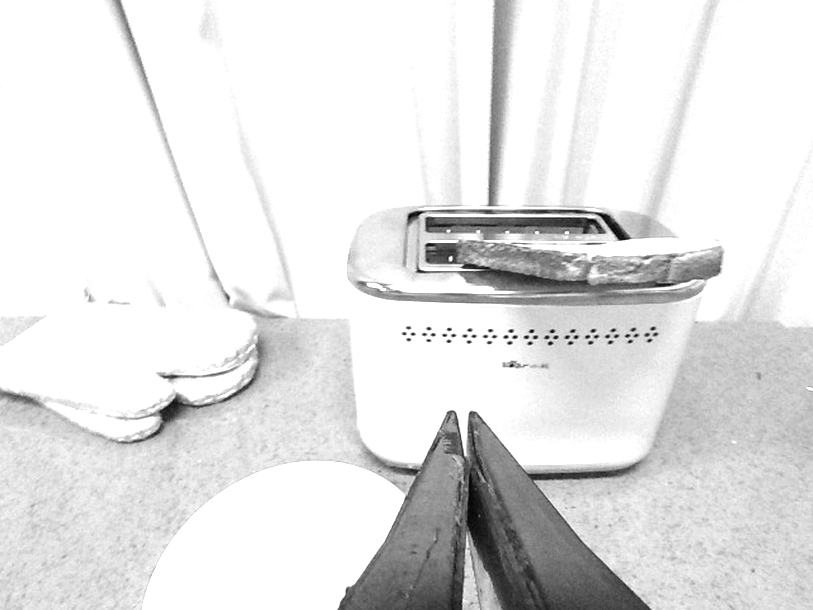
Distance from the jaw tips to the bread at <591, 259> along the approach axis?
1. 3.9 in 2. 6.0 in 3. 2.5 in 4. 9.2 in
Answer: 2
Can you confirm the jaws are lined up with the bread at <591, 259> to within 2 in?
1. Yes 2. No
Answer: 2
